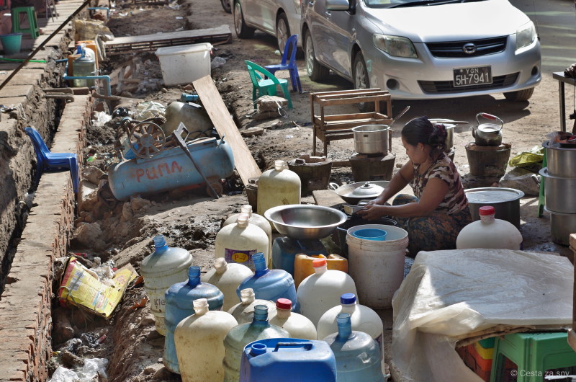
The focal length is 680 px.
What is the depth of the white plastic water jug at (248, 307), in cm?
354.5
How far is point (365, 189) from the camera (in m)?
5.562
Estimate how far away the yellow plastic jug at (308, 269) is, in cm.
439.8
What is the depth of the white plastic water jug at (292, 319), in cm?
338.5
